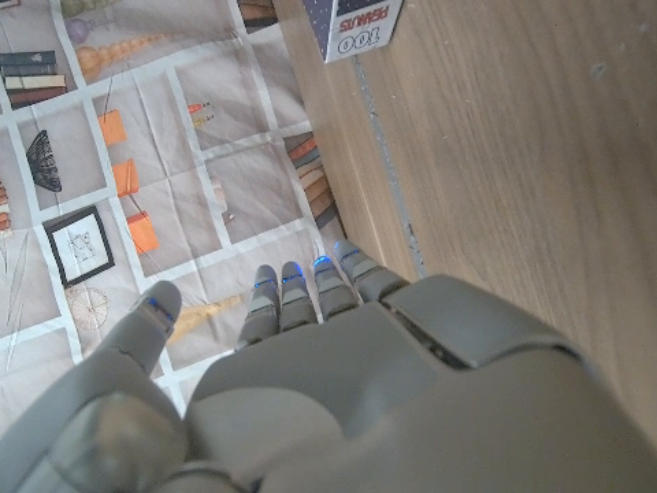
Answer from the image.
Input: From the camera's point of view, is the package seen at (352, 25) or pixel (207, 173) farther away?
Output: pixel (207, 173)
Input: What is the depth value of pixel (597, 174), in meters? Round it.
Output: 0.14 meters
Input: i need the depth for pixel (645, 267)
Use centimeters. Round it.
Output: 14 centimeters
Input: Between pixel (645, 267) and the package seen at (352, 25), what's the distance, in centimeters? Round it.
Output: 20 centimeters
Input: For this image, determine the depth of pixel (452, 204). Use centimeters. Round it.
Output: 24 centimeters
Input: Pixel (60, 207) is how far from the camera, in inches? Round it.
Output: 19 inches
